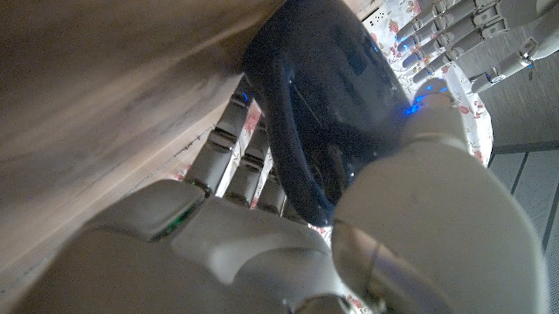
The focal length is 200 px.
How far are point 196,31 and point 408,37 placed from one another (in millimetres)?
349

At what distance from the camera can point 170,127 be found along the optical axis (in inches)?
5.05

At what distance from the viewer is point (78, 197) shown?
0.369 feet

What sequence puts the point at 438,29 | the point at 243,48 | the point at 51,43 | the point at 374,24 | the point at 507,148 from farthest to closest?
the point at 507,148
the point at 374,24
the point at 438,29
the point at 243,48
the point at 51,43

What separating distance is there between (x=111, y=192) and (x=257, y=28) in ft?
0.53

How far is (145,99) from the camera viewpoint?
7.6 centimetres

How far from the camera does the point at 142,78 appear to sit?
6.4cm

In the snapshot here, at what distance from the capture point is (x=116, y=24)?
0.04m

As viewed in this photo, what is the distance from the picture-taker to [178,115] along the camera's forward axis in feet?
0.39

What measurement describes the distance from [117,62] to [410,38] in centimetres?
37.6

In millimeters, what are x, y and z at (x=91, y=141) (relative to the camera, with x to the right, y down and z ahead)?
(-72, -8, 73)

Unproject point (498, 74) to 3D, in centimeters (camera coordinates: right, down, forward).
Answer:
(29.8, -11.4, 27.0)

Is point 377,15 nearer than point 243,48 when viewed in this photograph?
No

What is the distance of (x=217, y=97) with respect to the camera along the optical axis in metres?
0.14

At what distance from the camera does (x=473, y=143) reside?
83.8 centimetres

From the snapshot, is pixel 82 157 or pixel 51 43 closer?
pixel 51 43

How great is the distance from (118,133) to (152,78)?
0.03m

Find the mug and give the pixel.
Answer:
(323,104)
